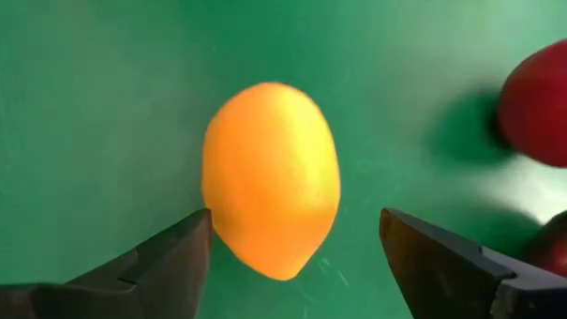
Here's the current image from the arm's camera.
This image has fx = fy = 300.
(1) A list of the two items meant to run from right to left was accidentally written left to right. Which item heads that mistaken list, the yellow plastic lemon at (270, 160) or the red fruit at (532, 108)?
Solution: the yellow plastic lemon
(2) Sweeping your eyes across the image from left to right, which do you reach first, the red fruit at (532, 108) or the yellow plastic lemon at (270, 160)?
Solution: the yellow plastic lemon
